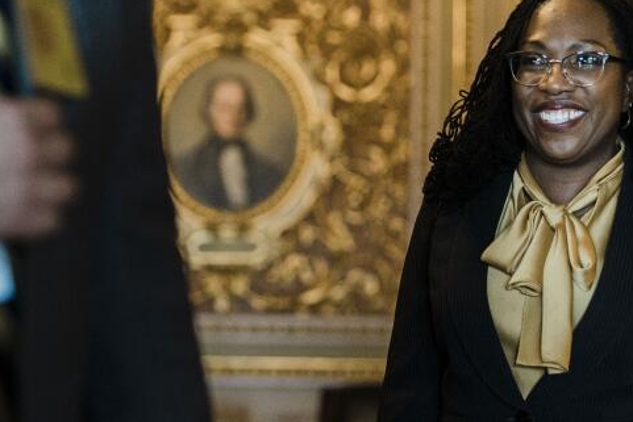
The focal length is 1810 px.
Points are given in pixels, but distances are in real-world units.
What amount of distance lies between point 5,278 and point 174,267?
0.77 ft

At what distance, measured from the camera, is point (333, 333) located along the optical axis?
888cm

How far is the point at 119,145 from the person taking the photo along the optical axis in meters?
1.57

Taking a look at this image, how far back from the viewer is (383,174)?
8.86 meters

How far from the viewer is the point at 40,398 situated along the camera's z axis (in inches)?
55.8

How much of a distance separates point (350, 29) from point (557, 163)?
534 centimetres

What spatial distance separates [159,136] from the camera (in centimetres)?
162

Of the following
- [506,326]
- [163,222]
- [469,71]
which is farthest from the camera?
[469,71]

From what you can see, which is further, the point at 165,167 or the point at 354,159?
the point at 354,159

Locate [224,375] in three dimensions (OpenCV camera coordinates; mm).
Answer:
(-448, 799, 8916)

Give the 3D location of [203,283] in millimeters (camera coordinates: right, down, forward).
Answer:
(-558, 355, 9003)

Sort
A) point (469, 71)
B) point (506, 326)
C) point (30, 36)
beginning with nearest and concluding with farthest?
point (30, 36) → point (506, 326) → point (469, 71)

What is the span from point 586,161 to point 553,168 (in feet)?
0.22

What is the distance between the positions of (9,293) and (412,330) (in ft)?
7.66

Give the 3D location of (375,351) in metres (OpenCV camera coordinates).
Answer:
(0.29, 0.69, 8.93)

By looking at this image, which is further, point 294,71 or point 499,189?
point 294,71

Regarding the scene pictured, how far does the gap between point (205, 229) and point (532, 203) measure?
17.9ft

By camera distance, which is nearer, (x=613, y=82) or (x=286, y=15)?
(x=613, y=82)

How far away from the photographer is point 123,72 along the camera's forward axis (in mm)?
1548

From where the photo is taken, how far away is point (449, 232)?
12.1 ft

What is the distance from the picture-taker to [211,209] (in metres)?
8.97

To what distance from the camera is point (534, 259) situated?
3.51m

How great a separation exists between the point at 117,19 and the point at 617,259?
6.98 feet
